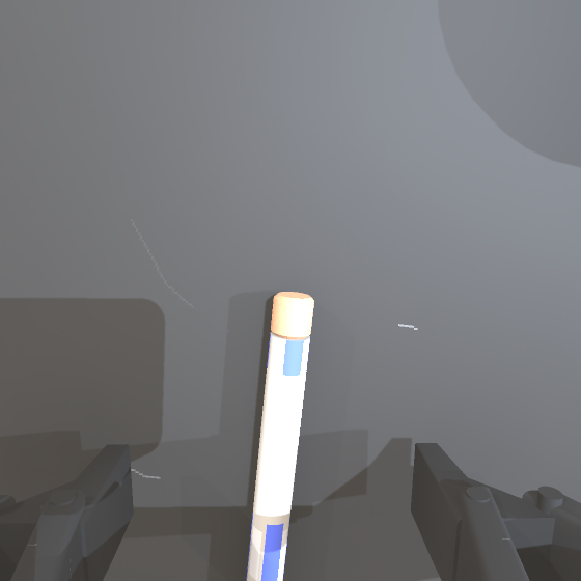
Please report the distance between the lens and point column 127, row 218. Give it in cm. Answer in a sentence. Seen from the camera, point column 127, row 218 lies at a depth of 12.1 centimeters.
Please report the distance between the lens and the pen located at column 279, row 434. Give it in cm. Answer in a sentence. Seen from the camera, the pen located at column 279, row 434 lies at a depth of 12.2 centimeters.
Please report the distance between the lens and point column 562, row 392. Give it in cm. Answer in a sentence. Seen from the camera, point column 562, row 392 lies at a depth of 13.4 centimeters.
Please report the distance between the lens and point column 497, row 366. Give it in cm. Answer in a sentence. Seen from the camera, point column 497, row 366 lies at a depth of 13.2 centimeters.
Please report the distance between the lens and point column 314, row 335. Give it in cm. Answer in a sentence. Seen from the camera, point column 314, row 335 lies at a depth of 12.8 centimeters.
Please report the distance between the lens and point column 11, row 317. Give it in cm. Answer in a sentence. Seen from the camera, point column 11, row 317 lies at a depth of 12.5 centimeters.
